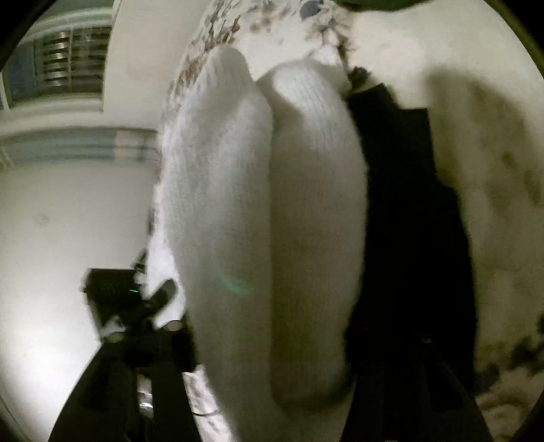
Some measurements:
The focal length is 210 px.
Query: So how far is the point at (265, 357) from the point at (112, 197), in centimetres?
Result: ~207.1 centimetres
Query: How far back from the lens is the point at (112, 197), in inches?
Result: Somewhere near 59.9 inches.
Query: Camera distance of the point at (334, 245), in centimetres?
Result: I'd estimate 7.9 centimetres.
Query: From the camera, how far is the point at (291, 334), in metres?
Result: Around 0.079 metres.
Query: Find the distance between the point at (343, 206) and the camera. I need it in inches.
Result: It's roughly 3.1 inches from the lens.
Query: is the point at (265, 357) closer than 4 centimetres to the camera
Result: No.
